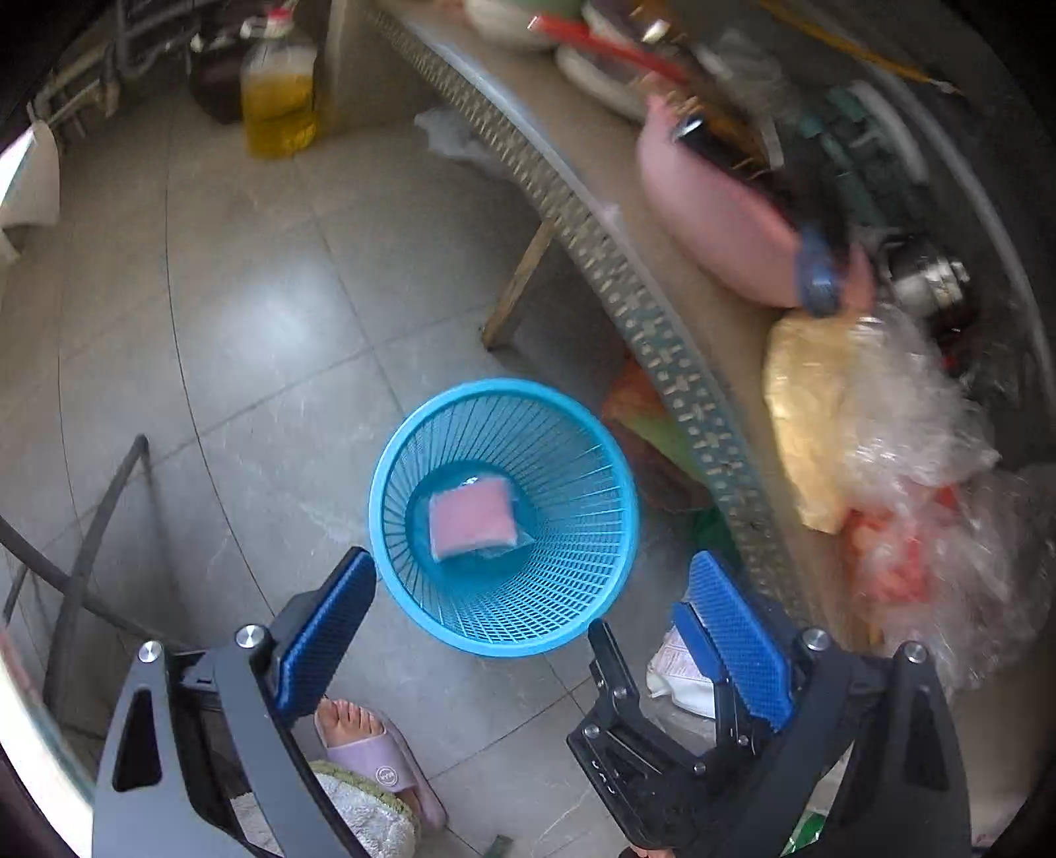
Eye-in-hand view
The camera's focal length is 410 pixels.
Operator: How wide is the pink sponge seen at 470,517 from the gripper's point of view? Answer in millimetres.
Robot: 103 millimetres.
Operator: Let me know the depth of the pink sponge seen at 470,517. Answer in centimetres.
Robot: 48.5 centimetres.
